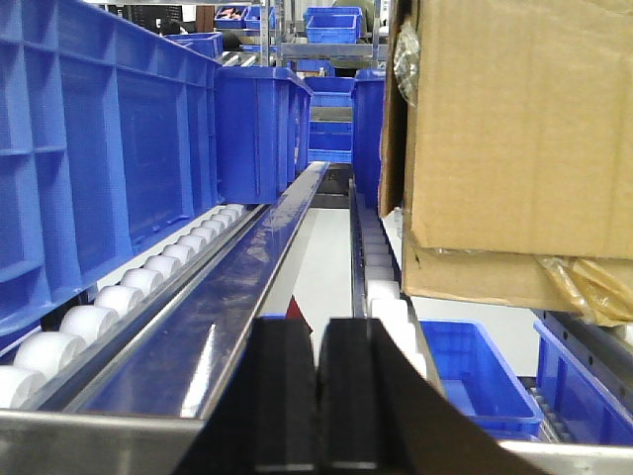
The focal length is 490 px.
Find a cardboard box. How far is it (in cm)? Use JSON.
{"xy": [508, 163], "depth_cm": 27.0}
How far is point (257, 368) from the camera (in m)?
0.090
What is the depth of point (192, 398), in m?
0.219
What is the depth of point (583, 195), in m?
0.270
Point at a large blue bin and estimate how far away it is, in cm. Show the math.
Position in the image: (253, 96)
Endpoints: (263, 67), (263, 202)
Apparent size = 202 − 67 = 135 px
Real size ≈ 16.5 cm
Depth = focal length × real size ÷ apparent size = 490 × 16.5 ÷ 135 = 59.9 cm
